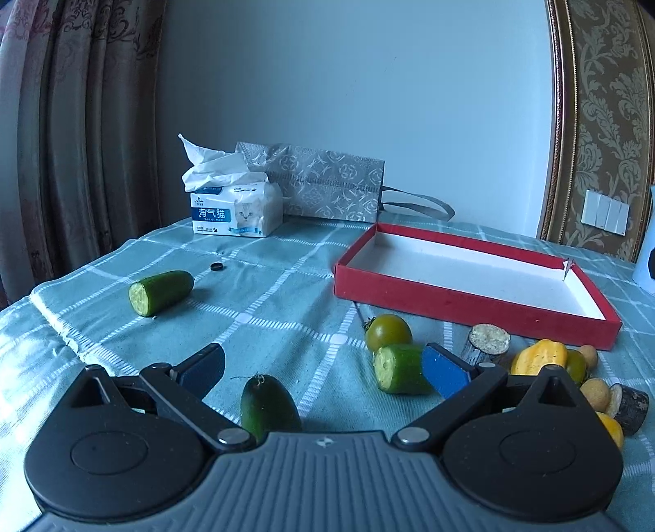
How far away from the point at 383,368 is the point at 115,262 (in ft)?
1.249

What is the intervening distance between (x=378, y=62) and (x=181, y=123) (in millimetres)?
682

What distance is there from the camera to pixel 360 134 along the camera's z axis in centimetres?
77.1

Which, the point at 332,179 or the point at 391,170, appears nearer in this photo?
the point at 332,179

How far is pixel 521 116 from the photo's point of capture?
610 millimetres

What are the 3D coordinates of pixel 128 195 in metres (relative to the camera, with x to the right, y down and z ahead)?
(-0.616, -0.243, 0.800)

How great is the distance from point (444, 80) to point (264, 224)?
2.036ft

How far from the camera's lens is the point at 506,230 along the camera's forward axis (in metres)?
0.738

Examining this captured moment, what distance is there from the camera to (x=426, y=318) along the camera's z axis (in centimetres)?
27.7

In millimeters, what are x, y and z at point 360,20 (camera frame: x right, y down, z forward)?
(102, -702, 635)

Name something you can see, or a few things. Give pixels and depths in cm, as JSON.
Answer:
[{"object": "green checked tablecloth", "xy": [262, 294], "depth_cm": 30.8}, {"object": "cut stub", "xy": [399, 368], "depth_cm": 17.6}]

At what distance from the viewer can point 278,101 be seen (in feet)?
2.601

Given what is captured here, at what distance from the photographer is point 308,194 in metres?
0.548

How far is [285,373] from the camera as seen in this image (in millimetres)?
204

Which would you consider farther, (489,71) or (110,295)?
(489,71)

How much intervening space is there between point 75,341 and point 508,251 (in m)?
0.536

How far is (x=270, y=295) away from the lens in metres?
0.306

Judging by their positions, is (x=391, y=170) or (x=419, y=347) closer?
(x=419, y=347)
